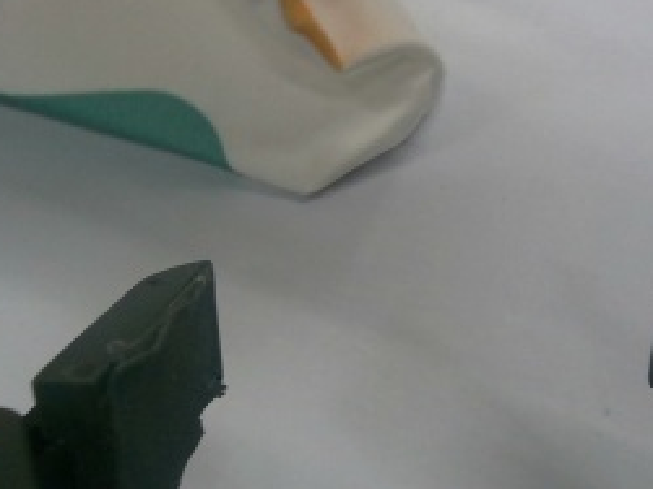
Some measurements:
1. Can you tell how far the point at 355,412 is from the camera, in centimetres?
The depth is 13.3 cm.
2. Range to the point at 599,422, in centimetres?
Roughly 12.4 cm from the viewpoint.
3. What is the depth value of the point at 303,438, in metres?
Roughly 0.131 m.
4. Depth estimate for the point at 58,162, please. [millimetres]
194 mm or so.
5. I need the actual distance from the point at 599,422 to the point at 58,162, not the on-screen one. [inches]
Looks like 7.1 in.
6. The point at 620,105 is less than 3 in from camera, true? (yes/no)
No.
